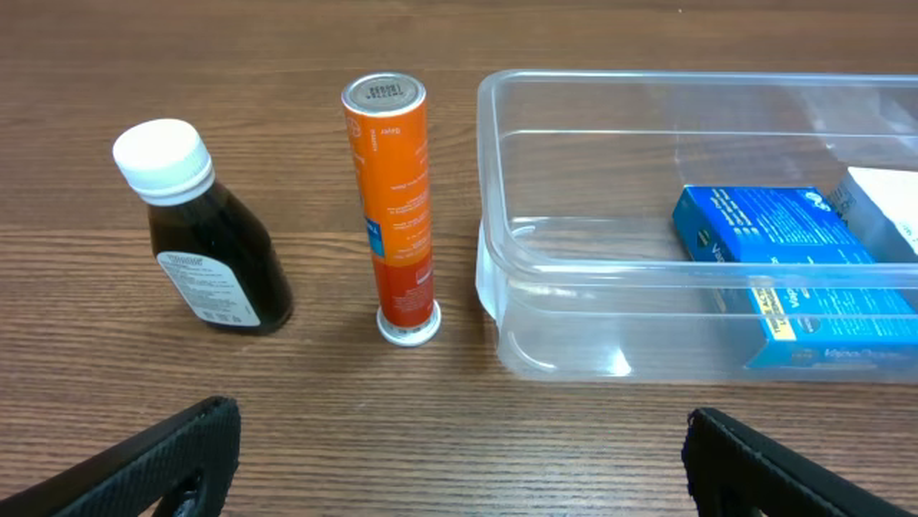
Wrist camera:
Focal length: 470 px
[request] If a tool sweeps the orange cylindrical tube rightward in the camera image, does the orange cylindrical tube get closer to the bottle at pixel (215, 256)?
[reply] no
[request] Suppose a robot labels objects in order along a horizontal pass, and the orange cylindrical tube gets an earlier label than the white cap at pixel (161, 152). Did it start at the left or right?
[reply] right
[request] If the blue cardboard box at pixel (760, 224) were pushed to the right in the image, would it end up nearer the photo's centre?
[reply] no
